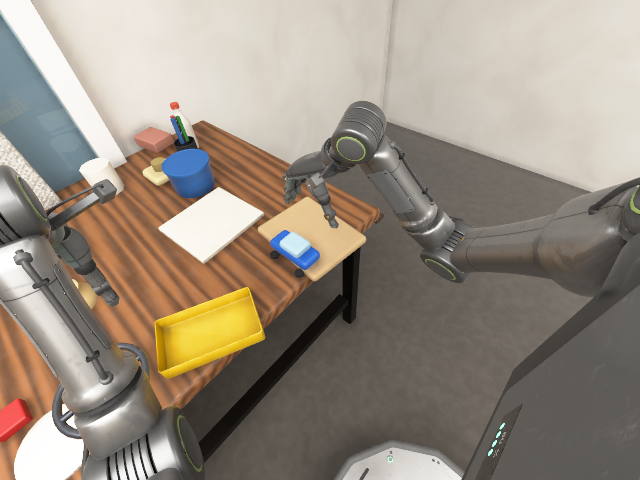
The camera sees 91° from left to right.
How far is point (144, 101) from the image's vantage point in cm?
137.1

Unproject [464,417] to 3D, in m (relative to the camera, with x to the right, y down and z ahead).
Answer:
(0.604, 0.741, 1.320)

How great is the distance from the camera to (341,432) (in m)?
1.307

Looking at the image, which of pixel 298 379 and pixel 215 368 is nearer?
pixel 215 368

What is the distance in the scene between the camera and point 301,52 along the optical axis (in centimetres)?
189.3

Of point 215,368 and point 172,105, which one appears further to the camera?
point 172,105

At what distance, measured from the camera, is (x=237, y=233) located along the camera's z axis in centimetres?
100.4

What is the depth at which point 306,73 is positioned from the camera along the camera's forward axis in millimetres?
2002

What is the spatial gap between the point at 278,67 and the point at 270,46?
4.83 inches

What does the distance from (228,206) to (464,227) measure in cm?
76.6

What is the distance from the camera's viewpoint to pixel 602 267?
0.302 m

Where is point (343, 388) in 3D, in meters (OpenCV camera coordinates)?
(0.106, 0.668, 1.420)

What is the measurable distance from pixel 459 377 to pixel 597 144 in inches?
69.39

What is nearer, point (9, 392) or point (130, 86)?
point (9, 392)

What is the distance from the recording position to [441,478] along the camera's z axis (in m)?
0.986

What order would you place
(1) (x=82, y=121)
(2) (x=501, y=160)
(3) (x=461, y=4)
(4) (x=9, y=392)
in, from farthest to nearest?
(2) (x=501, y=160) > (3) (x=461, y=4) > (1) (x=82, y=121) > (4) (x=9, y=392)

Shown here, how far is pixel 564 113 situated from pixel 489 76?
1.742 feet

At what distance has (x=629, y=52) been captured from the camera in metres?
1.677

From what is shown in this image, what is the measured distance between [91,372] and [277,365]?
3.227 feet

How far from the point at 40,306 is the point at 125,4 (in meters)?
1.353

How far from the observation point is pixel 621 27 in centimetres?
164.4

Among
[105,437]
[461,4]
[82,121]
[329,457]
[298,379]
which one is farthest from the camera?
[461,4]

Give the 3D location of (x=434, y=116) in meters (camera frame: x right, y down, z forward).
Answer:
(0.948, -1.022, 2.615)
